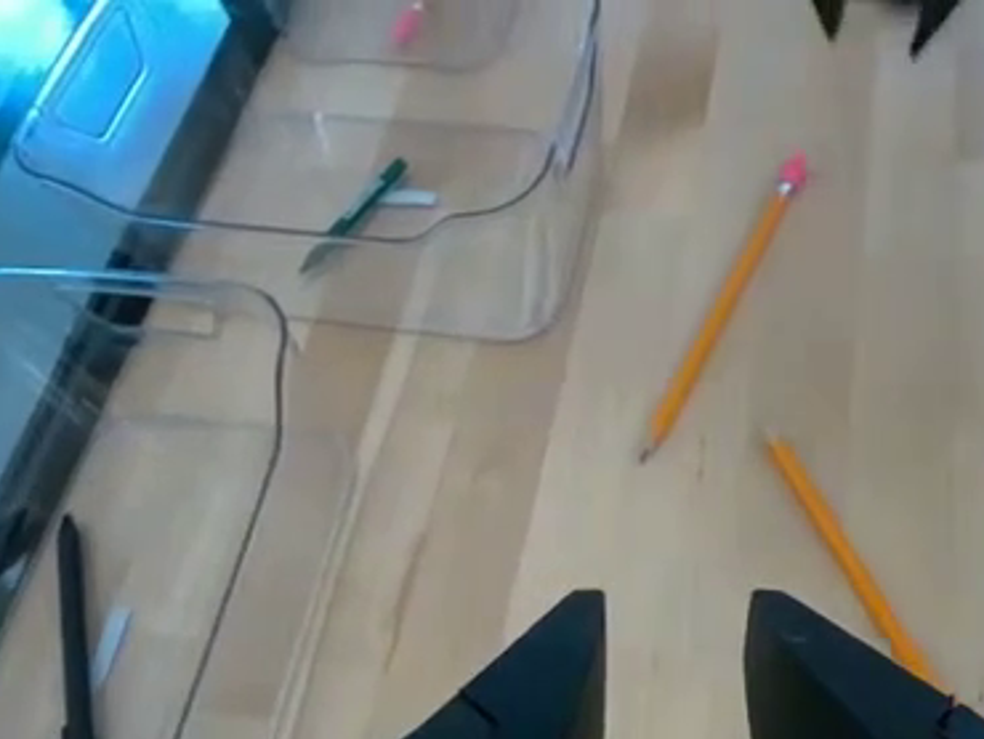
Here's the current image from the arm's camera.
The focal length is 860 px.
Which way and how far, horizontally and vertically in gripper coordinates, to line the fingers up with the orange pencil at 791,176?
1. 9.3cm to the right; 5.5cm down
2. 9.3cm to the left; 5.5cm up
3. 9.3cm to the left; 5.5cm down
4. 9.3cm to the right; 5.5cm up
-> 4
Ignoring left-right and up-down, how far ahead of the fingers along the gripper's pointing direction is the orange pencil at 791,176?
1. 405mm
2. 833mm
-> 1
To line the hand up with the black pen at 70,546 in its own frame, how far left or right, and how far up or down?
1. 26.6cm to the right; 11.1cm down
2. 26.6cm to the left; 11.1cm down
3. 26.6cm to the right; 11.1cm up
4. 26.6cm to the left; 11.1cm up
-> 2
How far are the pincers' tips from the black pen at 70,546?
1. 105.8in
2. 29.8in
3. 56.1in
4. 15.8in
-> 4
